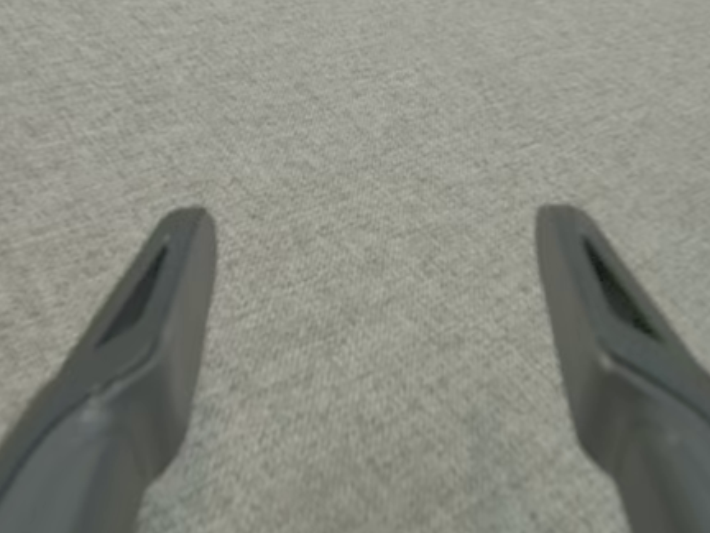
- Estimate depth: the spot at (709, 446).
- ~6.8 cm
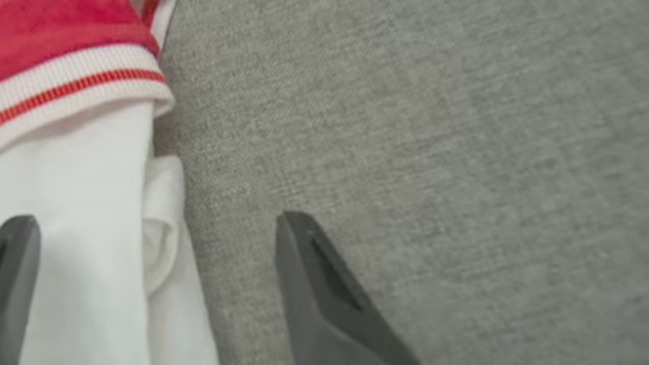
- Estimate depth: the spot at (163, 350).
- ~9.4 cm
